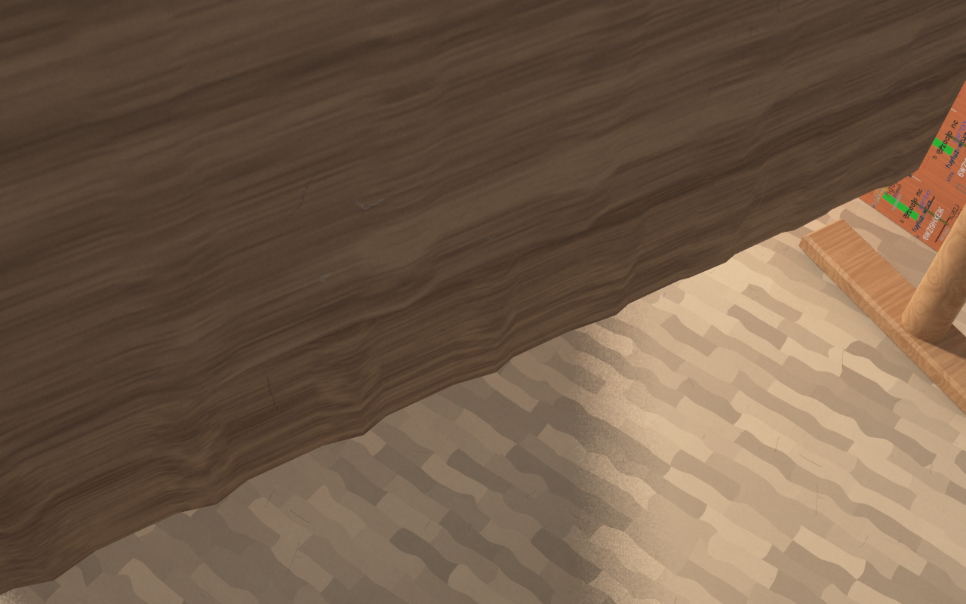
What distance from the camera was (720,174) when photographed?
0.381 metres

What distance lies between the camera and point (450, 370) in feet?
1.258

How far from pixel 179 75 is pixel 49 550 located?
19.8 cm

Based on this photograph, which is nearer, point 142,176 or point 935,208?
point 142,176

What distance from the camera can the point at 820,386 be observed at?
559 mm

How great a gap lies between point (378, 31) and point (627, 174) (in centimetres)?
10.0

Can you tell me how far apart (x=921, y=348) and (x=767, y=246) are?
10.3 centimetres

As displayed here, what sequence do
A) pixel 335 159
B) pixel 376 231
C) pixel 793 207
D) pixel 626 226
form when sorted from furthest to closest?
1. pixel 793 207
2. pixel 626 226
3. pixel 376 231
4. pixel 335 159

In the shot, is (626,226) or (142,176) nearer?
(142,176)

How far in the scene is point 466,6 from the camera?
0.213 meters

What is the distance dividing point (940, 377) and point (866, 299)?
0.057 meters

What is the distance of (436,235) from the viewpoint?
0.851 feet

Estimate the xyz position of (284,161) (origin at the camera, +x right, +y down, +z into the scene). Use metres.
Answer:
(-0.040, -0.028, 0.217)

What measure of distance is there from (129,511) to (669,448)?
0.280 m

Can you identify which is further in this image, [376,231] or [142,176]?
[376,231]

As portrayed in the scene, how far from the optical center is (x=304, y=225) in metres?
0.233

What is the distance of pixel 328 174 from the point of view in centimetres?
22.6

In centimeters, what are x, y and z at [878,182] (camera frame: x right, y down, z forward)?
(17.0, -5.1, 46.0)

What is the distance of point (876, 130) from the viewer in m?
0.423

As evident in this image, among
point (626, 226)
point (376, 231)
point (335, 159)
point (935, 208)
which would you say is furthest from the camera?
point (935, 208)

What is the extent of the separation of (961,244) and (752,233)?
0.144 meters

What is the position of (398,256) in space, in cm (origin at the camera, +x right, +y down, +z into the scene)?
(-2.0, -1.1, 25.6)

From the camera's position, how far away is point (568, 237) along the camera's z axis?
1.180ft
